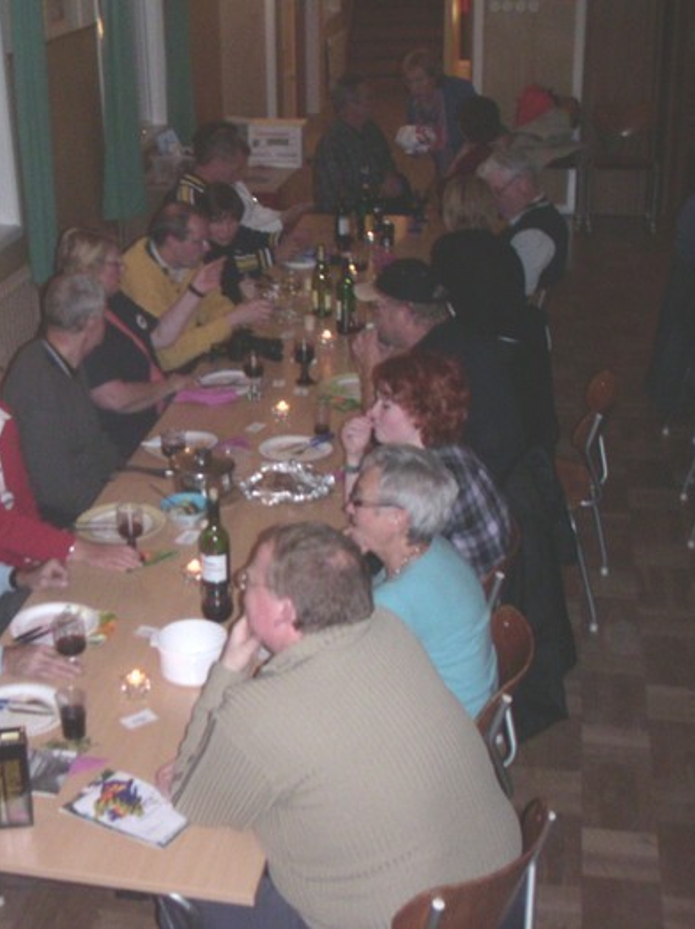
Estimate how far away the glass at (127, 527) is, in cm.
353.6
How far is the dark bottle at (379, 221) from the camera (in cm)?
674.7
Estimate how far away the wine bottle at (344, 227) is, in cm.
604.0
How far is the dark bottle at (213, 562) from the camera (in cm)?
320.8
